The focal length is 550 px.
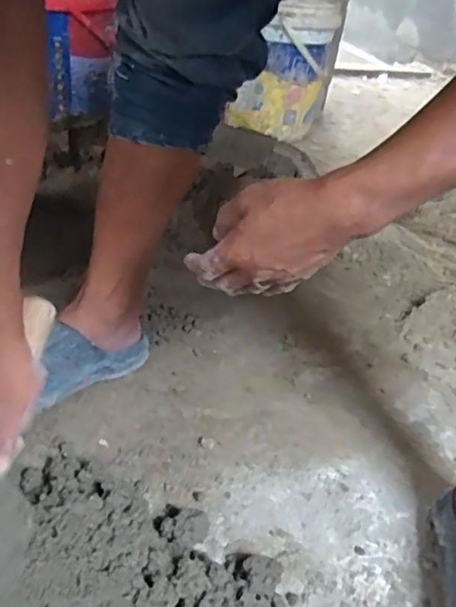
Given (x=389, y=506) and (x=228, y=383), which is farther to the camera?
(x=228, y=383)

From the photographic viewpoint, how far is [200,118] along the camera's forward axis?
576 millimetres

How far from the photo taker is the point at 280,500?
1.900ft

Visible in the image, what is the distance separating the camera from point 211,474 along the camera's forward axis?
23.22 inches

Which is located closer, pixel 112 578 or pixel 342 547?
pixel 112 578

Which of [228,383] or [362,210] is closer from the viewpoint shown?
[362,210]

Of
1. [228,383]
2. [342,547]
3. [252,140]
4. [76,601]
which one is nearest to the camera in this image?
[76,601]

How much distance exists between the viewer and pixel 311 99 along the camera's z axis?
1679mm

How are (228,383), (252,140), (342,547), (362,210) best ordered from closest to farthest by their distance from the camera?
1. (362,210)
2. (342,547)
3. (228,383)
4. (252,140)

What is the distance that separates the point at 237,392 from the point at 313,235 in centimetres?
35.8

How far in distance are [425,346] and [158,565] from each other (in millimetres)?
539

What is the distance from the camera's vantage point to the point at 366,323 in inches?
35.03

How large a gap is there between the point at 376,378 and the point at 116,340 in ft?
1.188

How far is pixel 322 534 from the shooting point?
0.550 meters

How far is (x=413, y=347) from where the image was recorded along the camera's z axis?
0.836m

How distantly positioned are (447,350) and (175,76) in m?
0.572

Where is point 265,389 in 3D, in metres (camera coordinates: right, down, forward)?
(0.045, 0.111, 0.716)

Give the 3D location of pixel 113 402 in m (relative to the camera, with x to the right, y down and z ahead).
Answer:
(-0.141, 0.119, 0.651)

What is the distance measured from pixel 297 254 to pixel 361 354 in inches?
17.77

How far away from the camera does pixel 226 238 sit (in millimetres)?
414

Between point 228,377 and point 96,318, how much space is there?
0.650 ft

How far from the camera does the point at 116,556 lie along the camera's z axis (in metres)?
0.452

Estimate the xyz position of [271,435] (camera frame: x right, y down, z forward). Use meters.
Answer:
(0.047, 0.154, 0.650)
